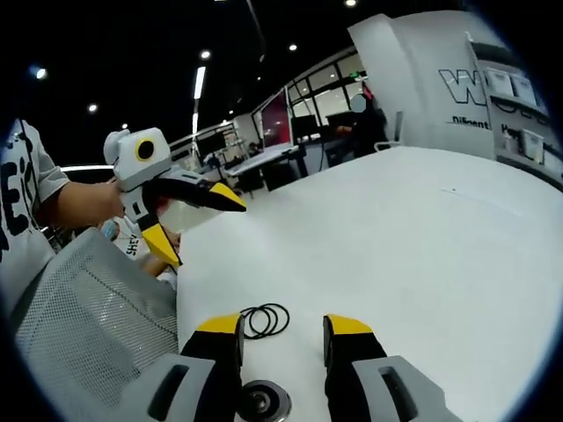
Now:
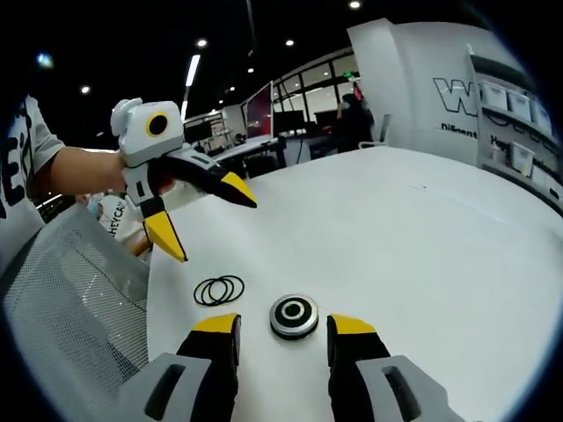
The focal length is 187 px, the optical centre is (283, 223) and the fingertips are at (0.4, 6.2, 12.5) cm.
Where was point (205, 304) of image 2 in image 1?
[247, 337]
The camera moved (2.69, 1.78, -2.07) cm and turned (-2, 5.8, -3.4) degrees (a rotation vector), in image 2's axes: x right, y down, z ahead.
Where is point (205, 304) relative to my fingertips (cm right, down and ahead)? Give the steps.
In image 1: (247, 337)
Lens distortion: too large to triangulate
Depth by eye ≈ 18.1 cm
Right of the camera ≈ -8.7 cm
Down from the camera ≈ 9.0 cm
Offset = (right, down, depth) − fingertips = (-8.7, 9.0, 18.1) − (0.4, 6.2, 12.5) = (-9.1, 2.8, 5.6) cm
Between the fingers? no
